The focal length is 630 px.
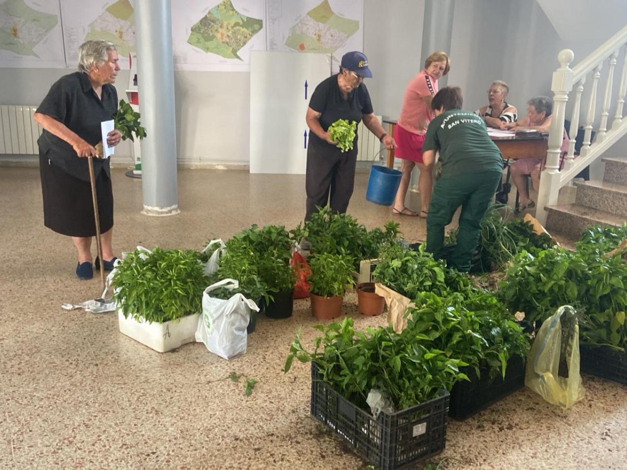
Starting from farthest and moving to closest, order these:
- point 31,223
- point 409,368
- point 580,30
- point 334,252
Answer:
1. point 580,30
2. point 31,223
3. point 334,252
4. point 409,368

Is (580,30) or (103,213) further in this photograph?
(580,30)

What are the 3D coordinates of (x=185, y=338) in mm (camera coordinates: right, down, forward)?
(-692, 557, 3417)

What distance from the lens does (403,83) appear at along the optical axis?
852 centimetres

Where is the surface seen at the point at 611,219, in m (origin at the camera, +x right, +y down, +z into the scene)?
(2.45, -0.13, 5.20)

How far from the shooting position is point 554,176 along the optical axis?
5545mm

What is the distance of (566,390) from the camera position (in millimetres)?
2952

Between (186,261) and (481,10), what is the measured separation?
21.9 ft

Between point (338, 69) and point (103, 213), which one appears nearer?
point (103, 213)

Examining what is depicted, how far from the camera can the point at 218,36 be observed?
808 cm

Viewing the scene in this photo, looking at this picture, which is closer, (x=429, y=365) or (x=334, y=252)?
(x=429, y=365)

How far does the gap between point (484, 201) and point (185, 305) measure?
2.12 m

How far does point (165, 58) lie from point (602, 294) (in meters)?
4.21

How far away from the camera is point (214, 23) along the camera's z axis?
8.01m

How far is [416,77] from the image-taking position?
577cm

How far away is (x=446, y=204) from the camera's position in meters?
4.29

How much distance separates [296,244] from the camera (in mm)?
4168

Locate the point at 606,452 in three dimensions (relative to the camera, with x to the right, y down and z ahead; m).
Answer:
(1.22, 0.91, 2.64)

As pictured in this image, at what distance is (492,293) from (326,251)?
107 centimetres

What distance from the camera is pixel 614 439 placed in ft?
8.98

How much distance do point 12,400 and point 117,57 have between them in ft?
6.92

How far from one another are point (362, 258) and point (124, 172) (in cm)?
499

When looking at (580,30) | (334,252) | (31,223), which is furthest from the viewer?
(580,30)
